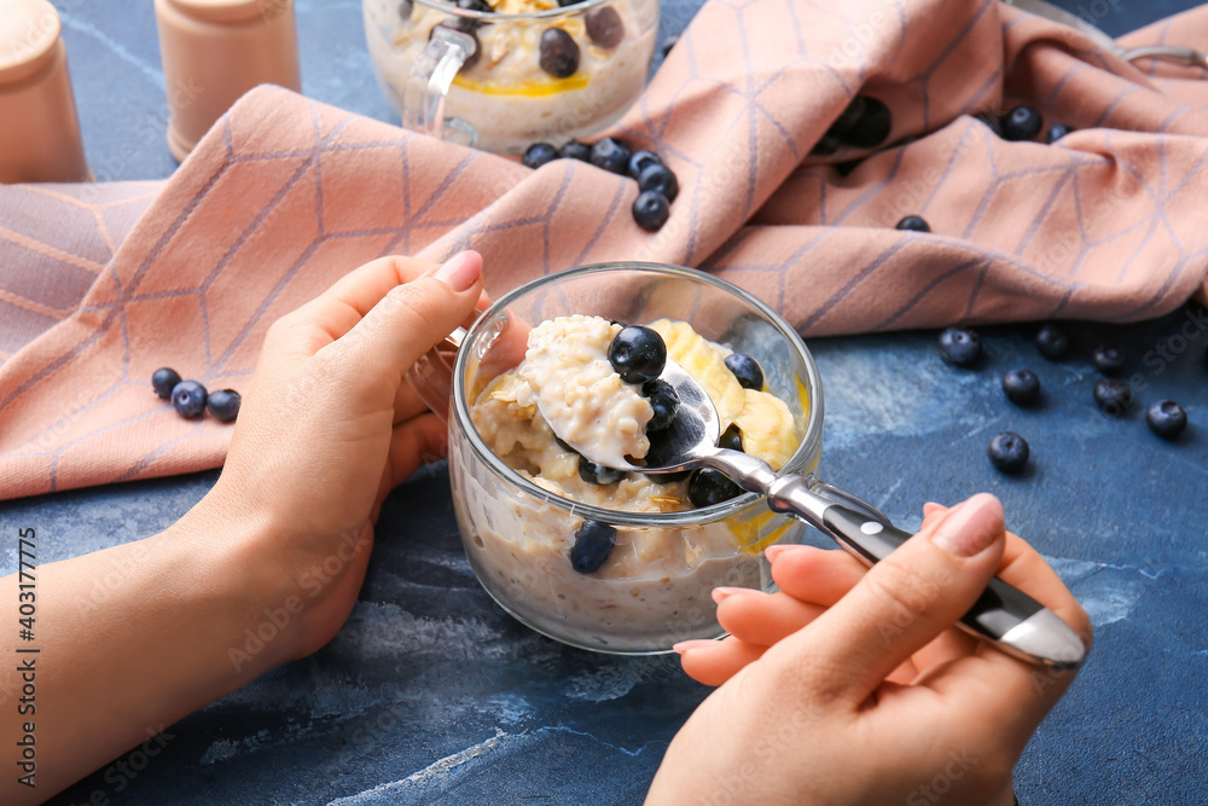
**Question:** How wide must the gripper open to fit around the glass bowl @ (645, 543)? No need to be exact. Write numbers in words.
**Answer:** eleven centimetres

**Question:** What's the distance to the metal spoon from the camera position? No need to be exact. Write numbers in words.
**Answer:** forty-one centimetres

